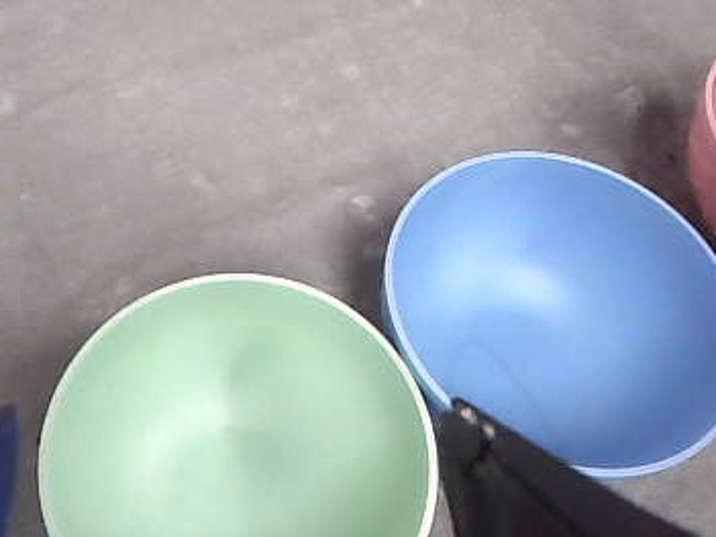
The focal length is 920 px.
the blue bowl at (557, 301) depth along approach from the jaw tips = 12.3in
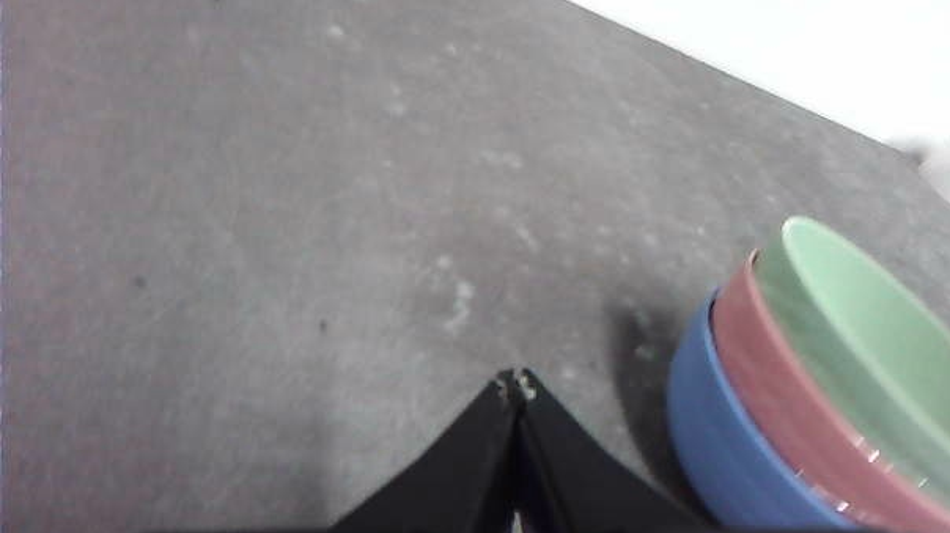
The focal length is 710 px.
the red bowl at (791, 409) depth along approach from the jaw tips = 5.3in
